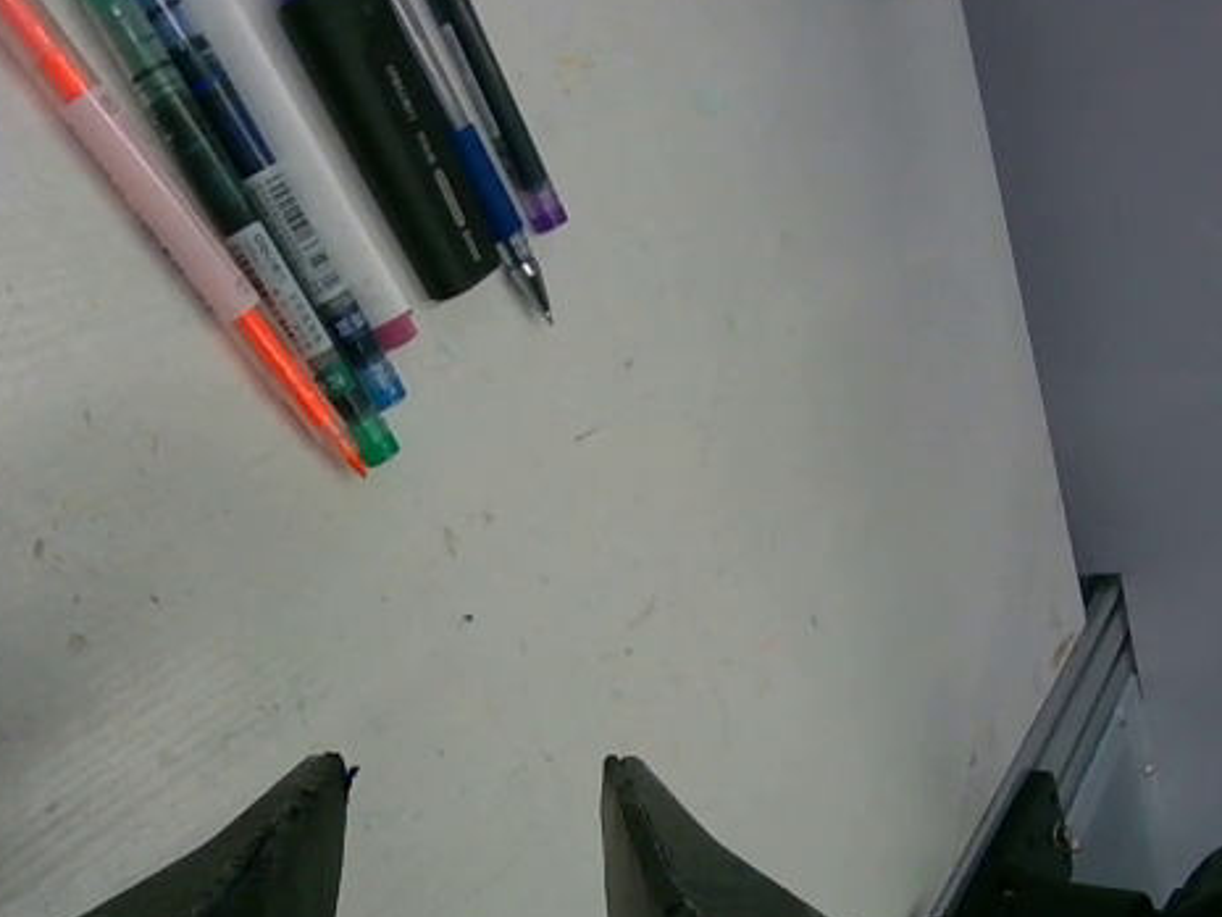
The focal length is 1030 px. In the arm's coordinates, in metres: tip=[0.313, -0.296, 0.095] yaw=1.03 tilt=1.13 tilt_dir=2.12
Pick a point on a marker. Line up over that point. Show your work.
Marker: at (11, 9)
Spot straight below the gripper: (201, 746)
Gap right in the image ≈ -0.047 m
Gap up in the image ≈ 0.133 m
Image right, in the arm's axes = (cos(yaw), sin(yaw)) = (cos(1.03), sin(1.03)) = (0.515, 0.857)
Image up, in the arm's axes = (-sin(yaw), cos(yaw)) = (-0.857, 0.515)
Move = gap right * image right + gap up * image up = -0.047 * (0.515, 0.857) + 0.133 * (-0.857, 0.515) = (-0.138, 0.028) m
Target = tip + move = (0.313, -0.296) + (-0.138, 0.028) = (0.175, -0.268) m
Length of the move = sqrt((-0.138)^2 + 0.028^2) = 0.141 m
Lined up before moving (within 0.02 m)? 0.141 >= 0.02, so no
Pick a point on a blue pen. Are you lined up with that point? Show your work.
Blue pen: at (187, 43)
Spot straight below the gripper: (201, 746)
Gap right in the image ≈ -0.014 m
Gap up in the image ≈ 0.142 m
Image right, in the arm's axes = (cos(yaw), sin(yaw)) = (cos(1.03), sin(1.03)) = (0.515, 0.857)
Image up, in the arm's axes = (-sin(yaw), cos(yaw)) = (-0.857, 0.515)
Move = gap right * image right + gap up * image up = -0.014 * (0.515, 0.857) + 0.142 * (-0.857, 0.515) = (-0.129, 0.061) m
Target = tip + move = (0.313, -0.296) + (-0.129, 0.061) = (0.184, -0.235) m
Length of the move = sqrt((-0.129)^2 + 0.061^2) = 0.143 m
Lined up (within 0.02 m)? 0.143 >= 0.02, so no
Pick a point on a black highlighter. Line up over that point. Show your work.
Black highlighter: at (356, 53)
Spot straight below the gripper: (201, 746)
Gap right in the image ≈ 0.022 m
Gap up in the image ≈ 0.153 m
Image right, in the arm's axes = (cos(yaw), sin(yaw)) = (cos(1.03), sin(1.03)) = (0.515, 0.857)
Image up, in the arm's axes = (-sin(yaw), cos(yaw)) = (-0.857, 0.515)
Move = gap right * image right + gap up * image up = 0.022 * (0.515, 0.857) + 0.153 * (-0.857, 0.515) = (-0.120, 0.098) m
Target = tip + move = (0.313, -0.296) + (-0.120, 0.098) = (0.193, -0.198) m
Length of the move = sqrt((-0.120)^2 + 0.098^2) = 0.155 m
Lined up before moving (within 0.02 m)? 0.155 >= 0.02, so no
